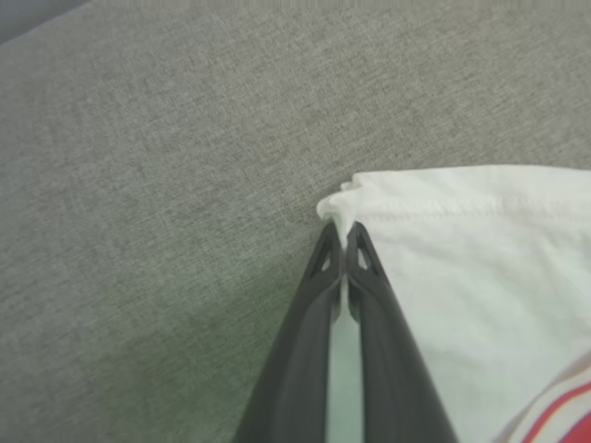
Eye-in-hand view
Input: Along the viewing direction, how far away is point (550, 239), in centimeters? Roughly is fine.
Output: 9 cm
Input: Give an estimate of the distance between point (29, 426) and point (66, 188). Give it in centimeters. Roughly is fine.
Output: 8 cm
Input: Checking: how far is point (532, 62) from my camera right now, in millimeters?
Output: 106 mm
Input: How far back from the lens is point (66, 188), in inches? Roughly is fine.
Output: 4 in
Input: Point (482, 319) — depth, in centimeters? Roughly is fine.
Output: 10 cm
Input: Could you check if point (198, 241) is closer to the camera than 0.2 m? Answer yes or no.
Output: yes
